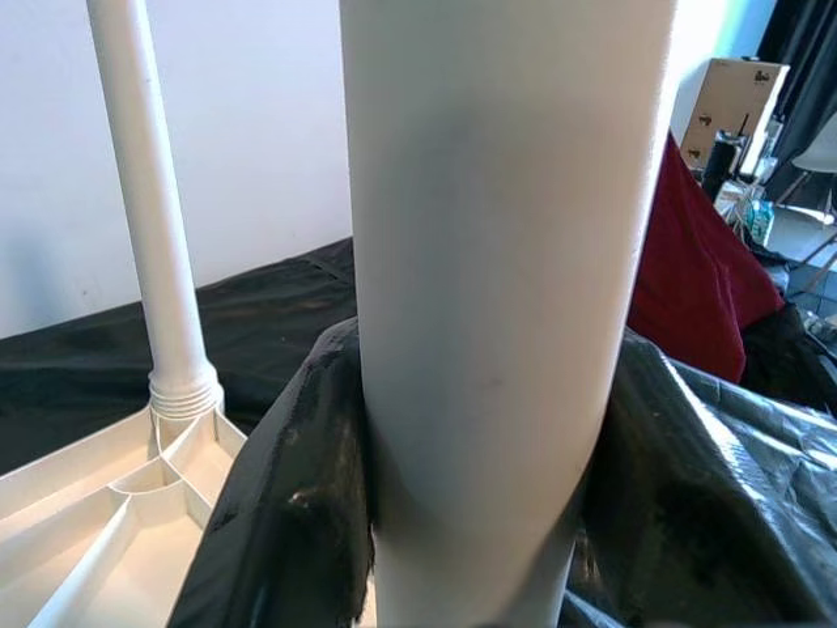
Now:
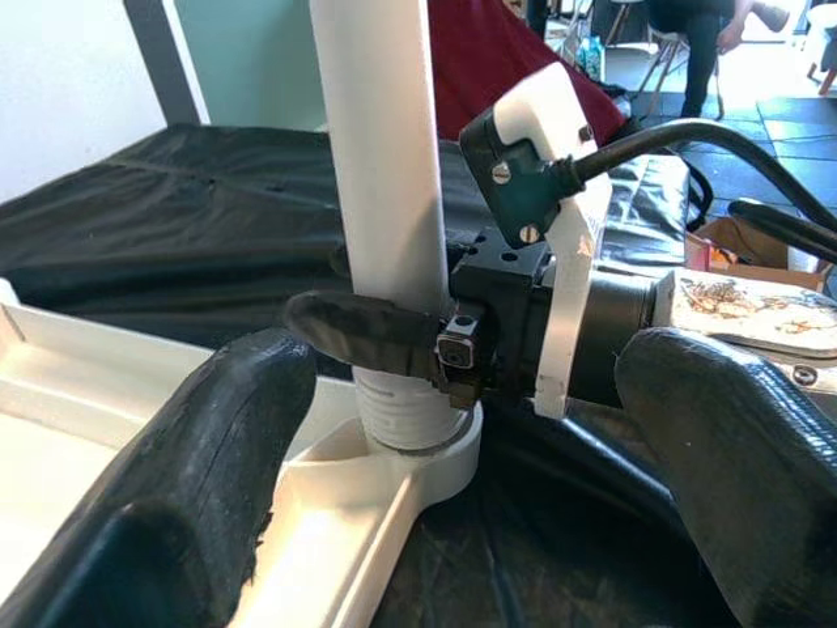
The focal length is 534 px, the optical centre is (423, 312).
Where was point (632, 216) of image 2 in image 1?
[788, 497]
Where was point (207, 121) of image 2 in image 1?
hidden
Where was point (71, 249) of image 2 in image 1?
[269, 352]
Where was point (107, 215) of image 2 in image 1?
[300, 321]
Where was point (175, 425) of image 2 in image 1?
on the gripper
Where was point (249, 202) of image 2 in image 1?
hidden
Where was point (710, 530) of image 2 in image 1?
on the gripper
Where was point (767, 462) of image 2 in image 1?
on the gripper
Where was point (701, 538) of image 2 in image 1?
on the gripper
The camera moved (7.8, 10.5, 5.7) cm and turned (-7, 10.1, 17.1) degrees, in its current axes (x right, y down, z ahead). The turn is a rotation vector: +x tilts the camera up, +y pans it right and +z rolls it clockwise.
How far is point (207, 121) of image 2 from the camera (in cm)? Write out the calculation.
Same point in image 1: hidden, so can't triangulate
Depth by eye ~ 90.4 cm
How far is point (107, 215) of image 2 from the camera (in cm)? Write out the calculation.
Same point in image 1: (300, 321)
Lens distortion: small
With the camera's turn undone = (300, 321) rotated by (7, -10.1, -17.1) degrees = (195, 308)
Parallax in y = 308 - 215 = 93 px
Pixels from centre = 308 - 312 = -4 px
Depth = (focal length * move down - pixels from centre * move ahead) / parallax = (534 * 10.5 - (-4) * 5.7) / 93 = (5607 - (-22.8)) / 93 = 5629.8 / 93 = 60.5 cm
